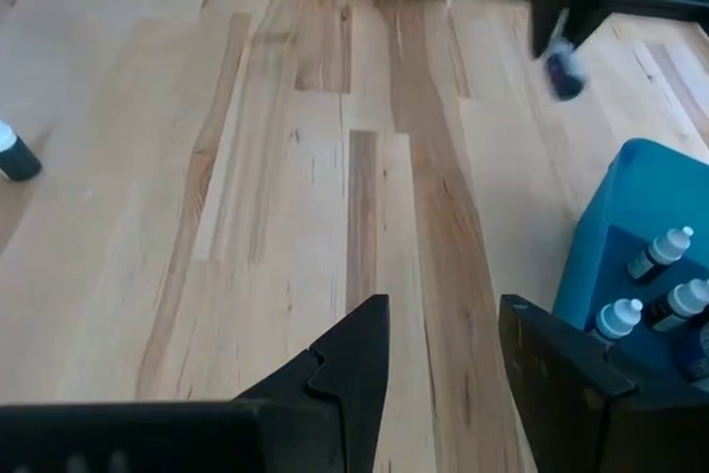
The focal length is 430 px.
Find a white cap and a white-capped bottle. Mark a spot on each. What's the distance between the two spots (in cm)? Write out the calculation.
White cap: pixel (619, 317), depth ≈ 21.5 cm
White-capped bottle: pixel (666, 250), depth ≈ 25.2 cm
Gap in the image plane ≈ 5.7 cm
Depth gap = 25.2 - 21.5 = 3.7 cm
Total distance = √(gap in the image plane² + depth gap²) = √(5.7² + 3.7²) = 6.8 cm
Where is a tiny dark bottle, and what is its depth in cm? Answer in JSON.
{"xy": [5, 150], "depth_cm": 23.2}
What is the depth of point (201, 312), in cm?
22.4
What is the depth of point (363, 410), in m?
0.073
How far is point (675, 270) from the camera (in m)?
0.287
